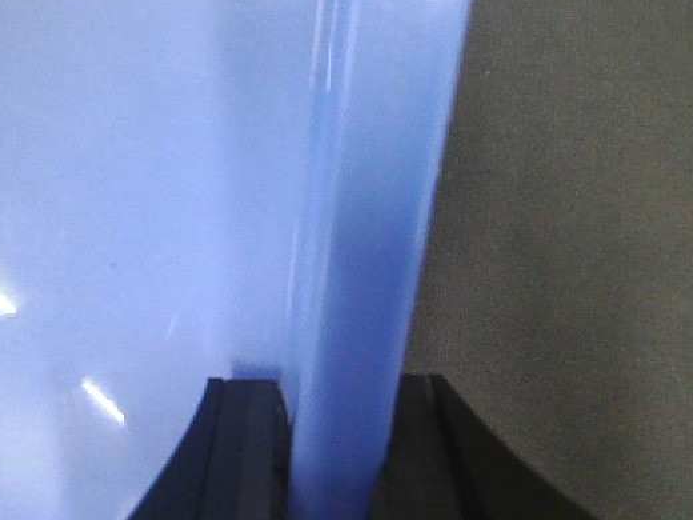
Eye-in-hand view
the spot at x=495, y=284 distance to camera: 35.5 cm
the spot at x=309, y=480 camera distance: 8.9 cm
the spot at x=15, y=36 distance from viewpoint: 13.0 cm
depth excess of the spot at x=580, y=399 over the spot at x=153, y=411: 20.5 cm
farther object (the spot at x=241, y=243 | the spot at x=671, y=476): The spot at x=671, y=476
